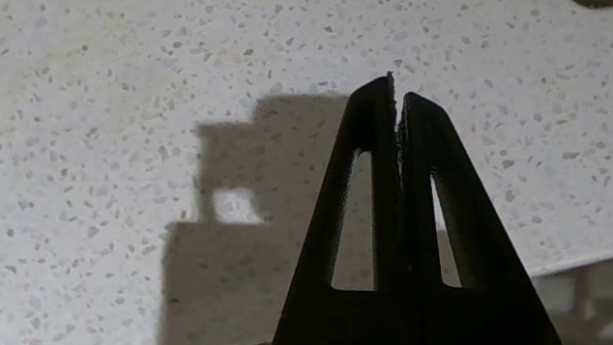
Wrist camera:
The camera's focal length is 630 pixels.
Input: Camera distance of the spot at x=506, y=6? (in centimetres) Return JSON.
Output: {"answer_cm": 26}
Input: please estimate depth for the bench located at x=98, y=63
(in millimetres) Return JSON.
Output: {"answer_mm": 265}
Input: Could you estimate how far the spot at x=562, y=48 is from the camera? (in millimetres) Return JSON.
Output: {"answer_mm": 258}
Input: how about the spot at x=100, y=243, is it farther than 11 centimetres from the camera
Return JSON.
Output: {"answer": true}
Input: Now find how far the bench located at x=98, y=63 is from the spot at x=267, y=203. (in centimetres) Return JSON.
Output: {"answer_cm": 9}
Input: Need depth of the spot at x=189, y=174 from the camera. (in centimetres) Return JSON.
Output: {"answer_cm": 25}
